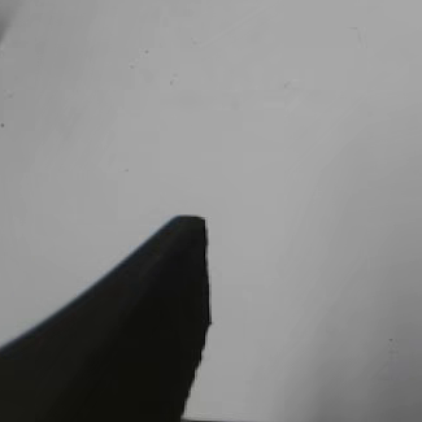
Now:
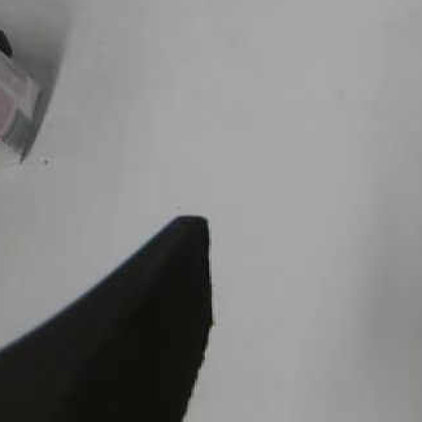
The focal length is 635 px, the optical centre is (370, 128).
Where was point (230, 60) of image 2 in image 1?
[165, 43]
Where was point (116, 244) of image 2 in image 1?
[37, 187]
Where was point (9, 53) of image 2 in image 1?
out of view
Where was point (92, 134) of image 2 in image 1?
[25, 94]
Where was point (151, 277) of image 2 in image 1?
on the gripper
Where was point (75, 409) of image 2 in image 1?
on the gripper
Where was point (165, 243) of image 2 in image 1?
on the gripper
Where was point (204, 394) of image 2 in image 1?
hidden
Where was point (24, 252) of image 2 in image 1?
out of view
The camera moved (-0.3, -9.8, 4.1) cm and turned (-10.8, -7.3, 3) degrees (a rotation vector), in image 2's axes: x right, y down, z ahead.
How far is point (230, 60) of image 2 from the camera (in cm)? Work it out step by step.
In image 1: (165, 43)
Lens distortion: small
Without the rotation = (165, 43) rotated by (10.8, 7.3, -3) degrees = (238, -69)
Parallax in y = -69 - 60 = -129 px
Pixels from centre = -69 - 128 = -197 px
Depth = (focal length * move down - pixels from centre * move ahead) / parallax = (635 * (-9.8) - (-197) * 4.1) / (-129) = (-6223 - (-807.7)) / (-129) = -5415.3 / (-129) = 42.0 cm
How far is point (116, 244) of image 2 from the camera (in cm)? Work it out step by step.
In image 1: (37, 187)
Lens distortion: small
Without the rotation = (37, 187) rotated by (10.8, 7.3, -3) degrees = (135, 81)
Parallax in y = 81 - 244 = -163 px
Pixels from centre = 81 - 128 = -47 px
Depth = (focal length * move down - pixels from centre * move ahead) / parallax = (635 * (-9.8) - (-47) * 4.1) / (-163) = (-6223 - (-192.7)) / (-163) = -6030.3 / (-163) = 37.0 cm
